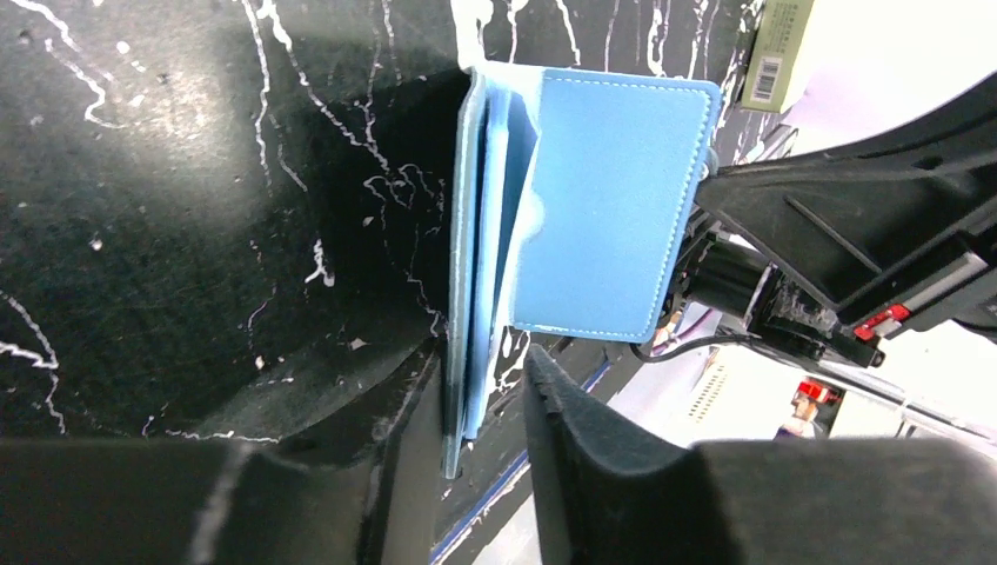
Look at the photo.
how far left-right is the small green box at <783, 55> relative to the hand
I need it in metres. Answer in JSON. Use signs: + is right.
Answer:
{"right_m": 0.216}
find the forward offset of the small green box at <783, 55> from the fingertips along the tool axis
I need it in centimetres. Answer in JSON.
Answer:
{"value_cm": 28.0}
